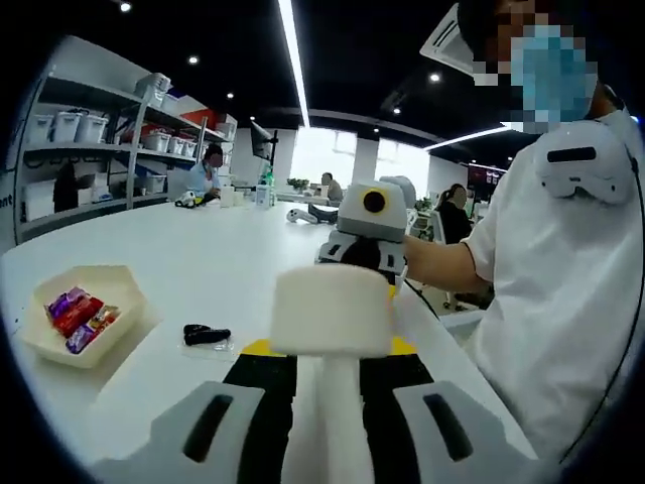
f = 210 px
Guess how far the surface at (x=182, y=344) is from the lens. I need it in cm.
approximately 15.5 centimeters
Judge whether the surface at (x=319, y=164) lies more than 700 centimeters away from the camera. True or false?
false
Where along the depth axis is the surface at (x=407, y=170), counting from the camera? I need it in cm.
approximately 557.9 centimeters
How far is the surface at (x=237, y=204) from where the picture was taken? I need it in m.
approximately 1.180 meters
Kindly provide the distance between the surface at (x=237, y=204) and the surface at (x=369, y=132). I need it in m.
approximately 5.261 meters
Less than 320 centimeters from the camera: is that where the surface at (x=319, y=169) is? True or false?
false
